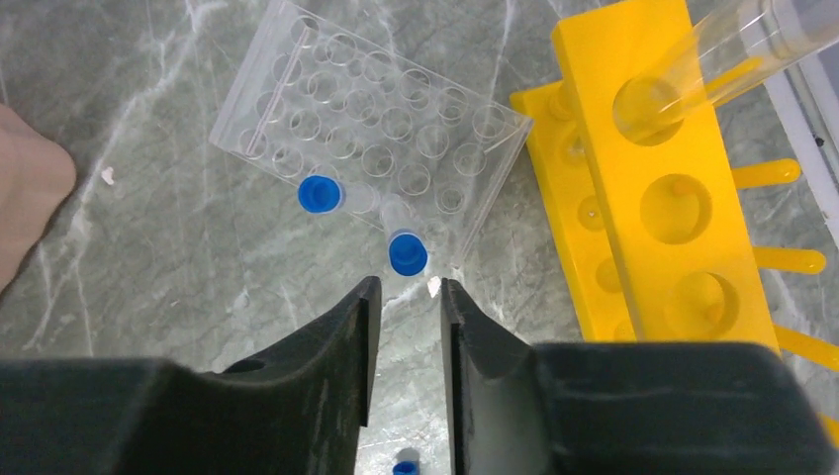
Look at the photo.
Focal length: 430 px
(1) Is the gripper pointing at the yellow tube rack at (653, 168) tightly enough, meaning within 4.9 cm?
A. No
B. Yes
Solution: A
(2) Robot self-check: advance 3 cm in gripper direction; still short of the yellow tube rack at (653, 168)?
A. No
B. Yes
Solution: A
